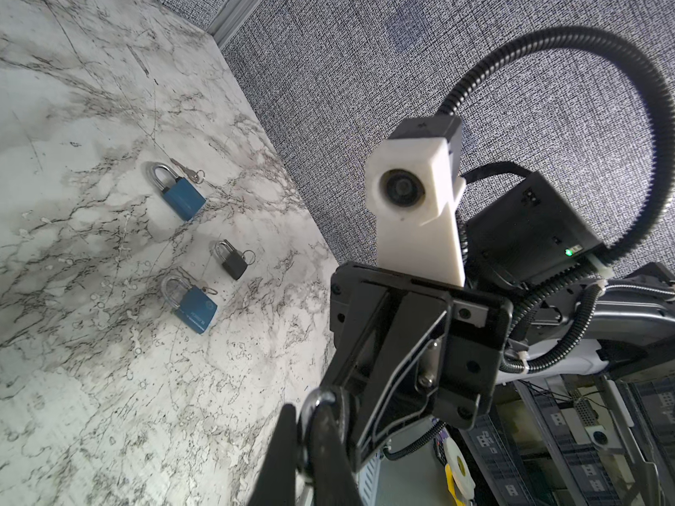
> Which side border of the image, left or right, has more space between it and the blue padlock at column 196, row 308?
right
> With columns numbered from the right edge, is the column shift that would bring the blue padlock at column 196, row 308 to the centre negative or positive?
negative
